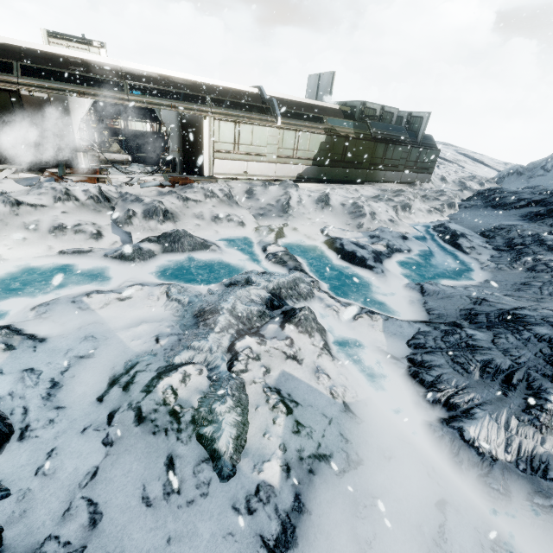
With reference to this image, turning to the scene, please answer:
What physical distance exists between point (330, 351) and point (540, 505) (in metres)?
3.23

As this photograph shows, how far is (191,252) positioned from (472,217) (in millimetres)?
17047

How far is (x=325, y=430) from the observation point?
3.82m

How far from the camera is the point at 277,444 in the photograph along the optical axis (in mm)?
3492

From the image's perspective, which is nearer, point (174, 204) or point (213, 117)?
point (174, 204)

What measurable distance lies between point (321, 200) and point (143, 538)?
13015mm

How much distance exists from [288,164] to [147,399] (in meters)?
15.1

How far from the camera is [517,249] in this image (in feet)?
37.3

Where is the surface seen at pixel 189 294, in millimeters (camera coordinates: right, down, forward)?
(-2030, 414, 6465)

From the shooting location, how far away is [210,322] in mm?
5184

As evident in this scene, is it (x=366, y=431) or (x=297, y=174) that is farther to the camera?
(x=297, y=174)

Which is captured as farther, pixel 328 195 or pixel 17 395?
pixel 328 195

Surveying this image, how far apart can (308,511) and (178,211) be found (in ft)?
31.6

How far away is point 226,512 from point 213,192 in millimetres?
10743

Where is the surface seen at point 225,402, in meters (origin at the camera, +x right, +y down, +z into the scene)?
(-0.69, 1.70, 3.73)

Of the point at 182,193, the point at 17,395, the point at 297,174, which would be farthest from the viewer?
the point at 297,174

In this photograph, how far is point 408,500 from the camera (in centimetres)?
335

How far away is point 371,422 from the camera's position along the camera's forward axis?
4.21m

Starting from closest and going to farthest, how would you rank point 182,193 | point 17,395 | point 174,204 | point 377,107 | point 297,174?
point 17,395
point 174,204
point 182,193
point 297,174
point 377,107

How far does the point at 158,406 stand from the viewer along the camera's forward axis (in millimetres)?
3664

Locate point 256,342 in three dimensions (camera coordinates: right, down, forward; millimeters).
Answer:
(-351, 1142, 4777)

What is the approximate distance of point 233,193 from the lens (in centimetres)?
1373

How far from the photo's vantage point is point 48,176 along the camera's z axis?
414 inches
